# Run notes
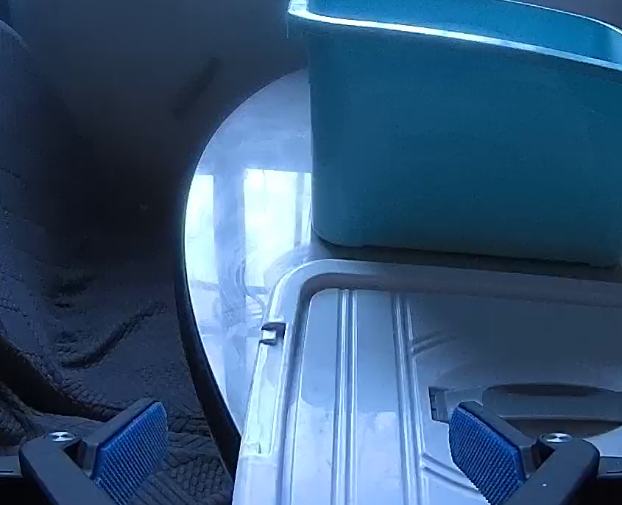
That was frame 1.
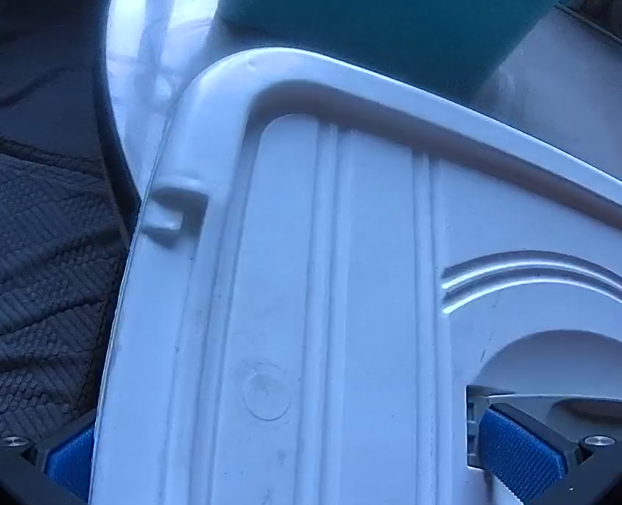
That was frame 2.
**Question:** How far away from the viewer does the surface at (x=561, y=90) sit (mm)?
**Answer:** 625

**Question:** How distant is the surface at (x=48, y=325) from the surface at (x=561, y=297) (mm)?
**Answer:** 570

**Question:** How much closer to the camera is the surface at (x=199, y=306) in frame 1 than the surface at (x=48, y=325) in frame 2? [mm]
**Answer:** 230

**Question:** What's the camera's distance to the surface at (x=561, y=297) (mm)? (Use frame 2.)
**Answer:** 181

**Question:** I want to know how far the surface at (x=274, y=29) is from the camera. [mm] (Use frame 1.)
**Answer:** 859

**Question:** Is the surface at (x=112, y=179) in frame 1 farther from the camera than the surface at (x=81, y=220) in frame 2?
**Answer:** Yes.

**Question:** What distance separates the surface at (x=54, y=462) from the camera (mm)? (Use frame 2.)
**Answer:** 94

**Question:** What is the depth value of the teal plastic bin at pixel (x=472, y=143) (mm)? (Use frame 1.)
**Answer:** 346

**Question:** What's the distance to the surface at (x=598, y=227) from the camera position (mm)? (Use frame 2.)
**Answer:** 202

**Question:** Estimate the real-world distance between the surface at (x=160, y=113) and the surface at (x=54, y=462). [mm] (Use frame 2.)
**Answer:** 304

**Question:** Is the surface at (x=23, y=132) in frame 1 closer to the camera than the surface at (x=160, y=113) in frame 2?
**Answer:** No.

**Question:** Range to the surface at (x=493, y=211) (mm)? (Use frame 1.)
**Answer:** 383

